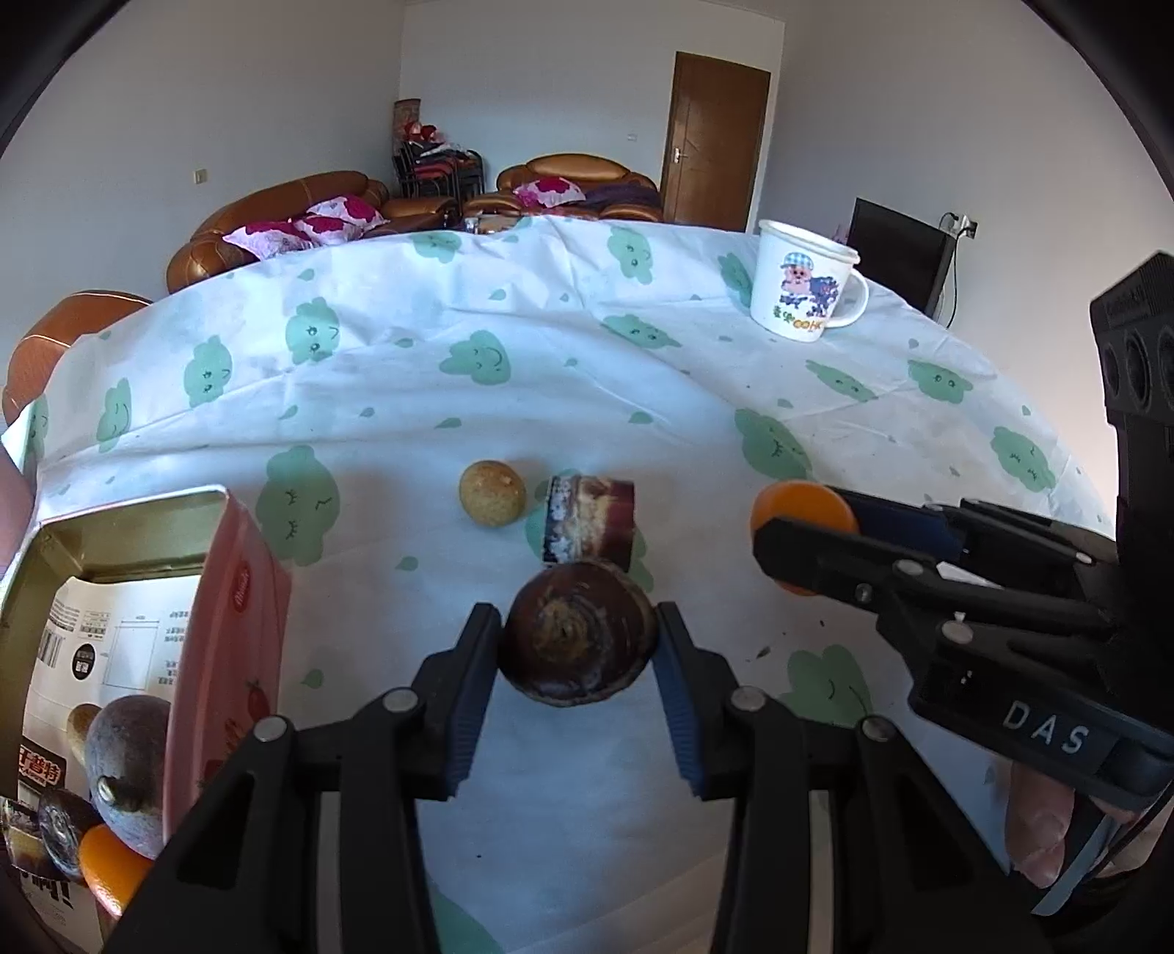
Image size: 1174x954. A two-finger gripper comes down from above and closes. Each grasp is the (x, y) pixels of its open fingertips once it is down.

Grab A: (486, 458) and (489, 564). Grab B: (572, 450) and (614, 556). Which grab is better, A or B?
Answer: A

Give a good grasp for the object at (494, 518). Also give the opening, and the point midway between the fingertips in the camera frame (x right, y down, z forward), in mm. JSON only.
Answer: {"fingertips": [[406, 526], [576, 483]], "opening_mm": 72, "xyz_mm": [-32, 1, 177]}

